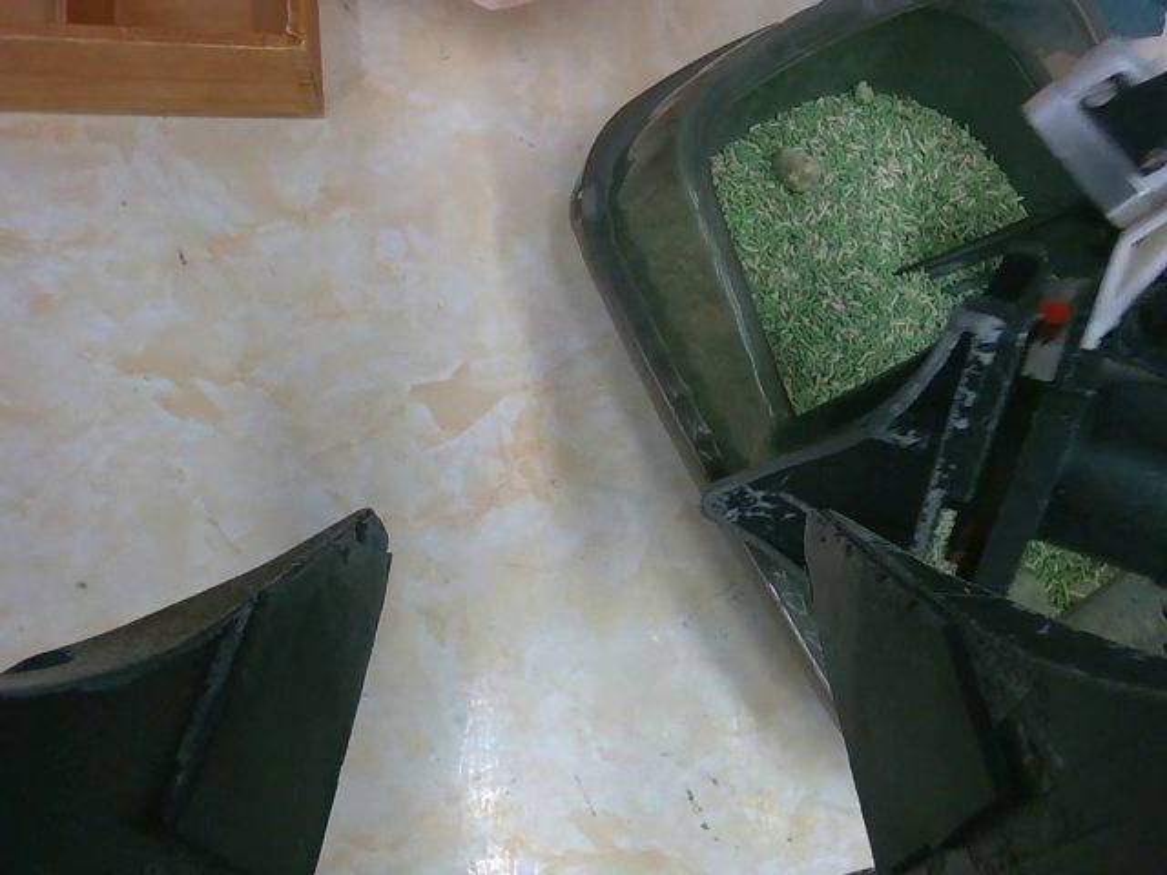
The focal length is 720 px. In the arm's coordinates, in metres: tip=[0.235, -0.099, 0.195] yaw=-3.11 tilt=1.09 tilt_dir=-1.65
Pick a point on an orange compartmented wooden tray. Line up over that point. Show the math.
Orange compartmented wooden tray: at (75, 55)
Going straight down, the gripper lands at: (523, 561)
Gap right in the picture ≈ -0.185 m
Gap up in the picture ≈ 0.193 m
Picture right, in the arm's axes = (cos(yaw), sin(yaw)) = (cos(-3.11), sin(-3.11)) = (-1.000, -0.032)
Picture up, in the arm's axes = (-sin(yaw), cos(yaw)) = (0.032, -1.000)
Move = gap right × picture right + gap up × picture up = -0.185 × (-1.000, -0.032) + 0.193 × (0.032, -1.000) = (0.191, -0.187) m
Goal = tip + move = (0.235, -0.099) + (0.191, -0.187) = (0.426, -0.286) m
Distance to move = √(0.191² + (-0.187)²) = 0.267 m
Lined up already (within 0.02 m)? 0.267 ≥ 0.02, so no
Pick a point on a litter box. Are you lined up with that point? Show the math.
Litter box: at (970, 59)
Going straight down, the gripper lands at: (523, 561)
Gap right in the picture ≈ 0.206 m
Gap up in the picture ≈ 0.237 m
Picture right, in the arm's axes = (cos(yaw), sin(yaw)) = (cos(-3.11), sin(-3.11)) = (-1.000, -0.032)
Picture up, in the arm's axes = (-sin(yaw), cos(yaw)) = (0.032, -1.000)
Move = gap right × picture right + gap up × picture up = 0.206 × (-1.000, -0.032) + 0.237 × (0.032, -1.000) = (-0.198, -0.244) m
Goal = tip + move = (0.235, -0.099) + (-0.198, -0.244) = (0.037, -0.343) m
Distance to move = √((-0.198)² + (-0.244)²) = 0.314 m
Lined up (within 0.02 m)? 0.314 ≥ 0.02, so no
